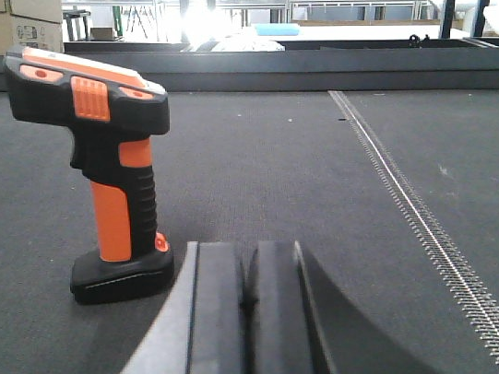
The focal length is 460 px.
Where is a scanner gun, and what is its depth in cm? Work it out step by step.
Location: (101, 173)
Opposite edges: (83, 58), (114, 300)
Span in pixels = √((114 - 83)² + (300 - 58)²) = 244 px
True span ≈ 18.2 cm
Depth = focal length × true span / span in pixels = 460 × 18.2 / 244 = 34.3 cm
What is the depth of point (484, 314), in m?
0.334
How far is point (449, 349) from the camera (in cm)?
30.3
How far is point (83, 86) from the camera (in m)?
0.287
